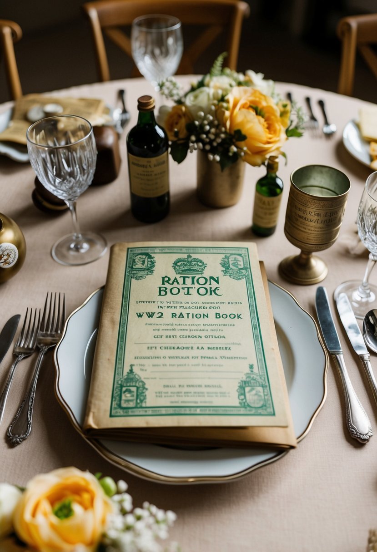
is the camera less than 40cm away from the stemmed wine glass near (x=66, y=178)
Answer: no
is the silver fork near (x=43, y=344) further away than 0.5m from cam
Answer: yes
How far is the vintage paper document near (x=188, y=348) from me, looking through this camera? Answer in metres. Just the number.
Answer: 0.678
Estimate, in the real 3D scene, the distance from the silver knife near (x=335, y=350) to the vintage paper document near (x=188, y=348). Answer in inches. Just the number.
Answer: 6.3
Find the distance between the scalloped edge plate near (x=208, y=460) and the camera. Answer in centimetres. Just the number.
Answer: 61.9
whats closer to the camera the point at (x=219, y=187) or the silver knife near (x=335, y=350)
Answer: silver knife near (x=335, y=350)
